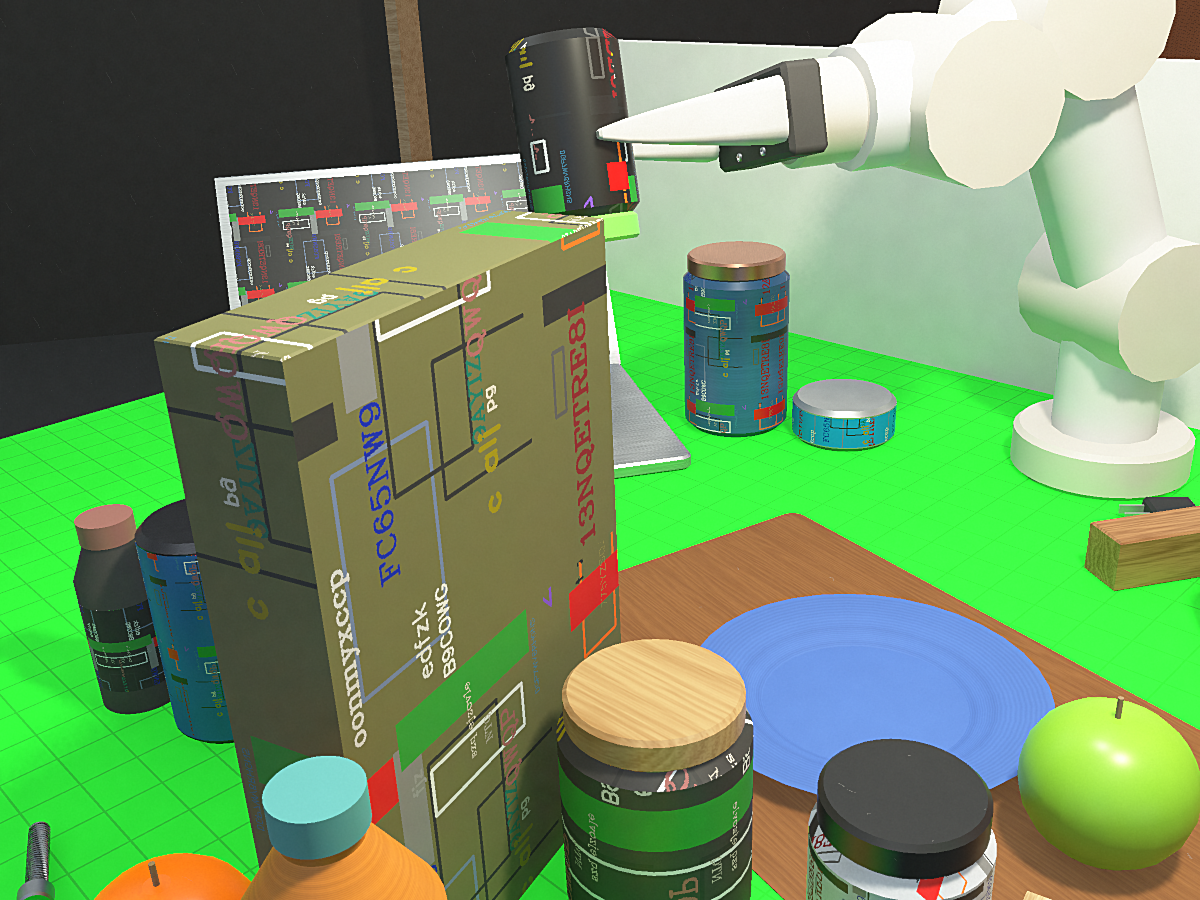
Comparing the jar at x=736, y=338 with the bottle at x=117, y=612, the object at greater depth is the jar.
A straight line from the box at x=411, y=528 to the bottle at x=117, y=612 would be 0.31 meters long.
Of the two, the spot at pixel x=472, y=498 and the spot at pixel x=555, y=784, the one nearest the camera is the spot at pixel x=472, y=498.
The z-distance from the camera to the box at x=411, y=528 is 0.41 meters.
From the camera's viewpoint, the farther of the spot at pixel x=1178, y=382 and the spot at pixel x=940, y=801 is the spot at pixel x=1178, y=382.
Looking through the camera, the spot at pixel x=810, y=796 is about 0.58 meters away.
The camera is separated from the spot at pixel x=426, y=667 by 0.43 meters.
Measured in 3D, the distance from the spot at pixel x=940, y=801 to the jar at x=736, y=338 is 0.59 meters.
